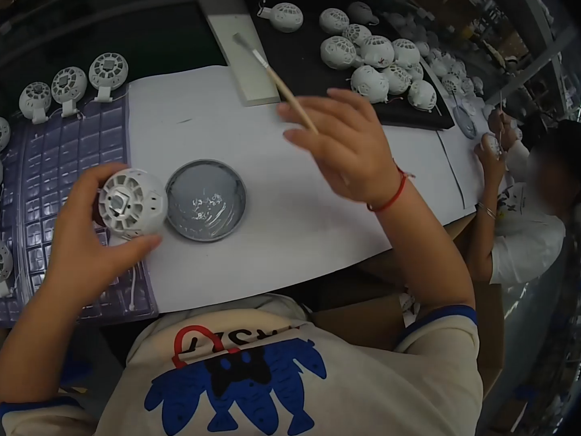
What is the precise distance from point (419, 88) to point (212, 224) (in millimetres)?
440

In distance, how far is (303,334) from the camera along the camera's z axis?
0.258m

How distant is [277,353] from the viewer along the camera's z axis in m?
0.220

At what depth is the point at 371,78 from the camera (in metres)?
0.325

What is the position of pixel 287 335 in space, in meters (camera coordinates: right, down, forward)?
(0.001, 0.131, 0.256)

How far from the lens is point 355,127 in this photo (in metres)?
0.197

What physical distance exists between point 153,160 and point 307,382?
311mm

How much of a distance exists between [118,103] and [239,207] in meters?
0.249

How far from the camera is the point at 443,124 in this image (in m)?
0.466

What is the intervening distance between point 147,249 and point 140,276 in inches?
3.65

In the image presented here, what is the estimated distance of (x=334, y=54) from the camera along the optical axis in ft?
1.120

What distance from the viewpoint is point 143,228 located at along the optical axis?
172 millimetres

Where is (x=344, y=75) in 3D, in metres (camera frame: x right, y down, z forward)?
(0.106, -0.248, 0.381)

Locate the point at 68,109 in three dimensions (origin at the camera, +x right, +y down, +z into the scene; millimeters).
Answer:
(-324, -167, 229)

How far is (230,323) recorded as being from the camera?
0.323 meters

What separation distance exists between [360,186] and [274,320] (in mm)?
231

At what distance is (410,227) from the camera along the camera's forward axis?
0.259m

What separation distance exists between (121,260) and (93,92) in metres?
0.298
